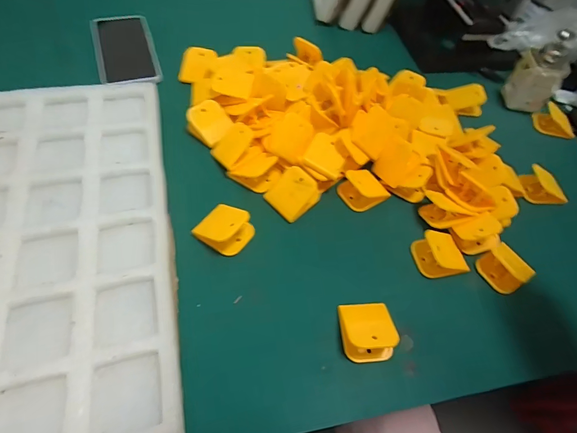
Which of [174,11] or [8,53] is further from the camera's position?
[174,11]

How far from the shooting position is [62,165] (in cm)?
39.7

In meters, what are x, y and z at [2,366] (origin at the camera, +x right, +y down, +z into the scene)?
(-0.229, 0.121, 0.281)

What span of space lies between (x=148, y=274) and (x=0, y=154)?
237 mm

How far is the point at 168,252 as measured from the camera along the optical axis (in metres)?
0.348

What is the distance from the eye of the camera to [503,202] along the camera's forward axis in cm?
40.6

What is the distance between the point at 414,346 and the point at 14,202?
433 millimetres

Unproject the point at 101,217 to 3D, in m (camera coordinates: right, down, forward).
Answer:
(-0.192, 0.002, 0.362)

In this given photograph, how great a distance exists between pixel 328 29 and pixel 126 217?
52.1 cm

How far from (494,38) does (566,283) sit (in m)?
0.401

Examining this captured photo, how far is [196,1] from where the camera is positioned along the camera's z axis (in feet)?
2.588

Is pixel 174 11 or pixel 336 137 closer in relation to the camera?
pixel 336 137

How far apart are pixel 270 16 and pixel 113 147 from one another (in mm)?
504

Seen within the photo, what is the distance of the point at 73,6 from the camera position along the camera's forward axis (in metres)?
0.757

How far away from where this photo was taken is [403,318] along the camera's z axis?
0.345 metres

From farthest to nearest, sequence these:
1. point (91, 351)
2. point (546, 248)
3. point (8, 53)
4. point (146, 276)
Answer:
1. point (8, 53)
2. point (546, 248)
3. point (146, 276)
4. point (91, 351)

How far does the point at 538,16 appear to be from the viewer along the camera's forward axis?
562 millimetres

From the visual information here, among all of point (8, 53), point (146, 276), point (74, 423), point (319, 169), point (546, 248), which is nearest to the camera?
point (74, 423)

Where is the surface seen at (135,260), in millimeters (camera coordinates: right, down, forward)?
(-147, 43, 336)

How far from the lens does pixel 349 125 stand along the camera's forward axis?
44.6 cm

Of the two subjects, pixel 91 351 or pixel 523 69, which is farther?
pixel 523 69

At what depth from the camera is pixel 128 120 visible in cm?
44.5

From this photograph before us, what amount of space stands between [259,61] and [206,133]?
0.155m
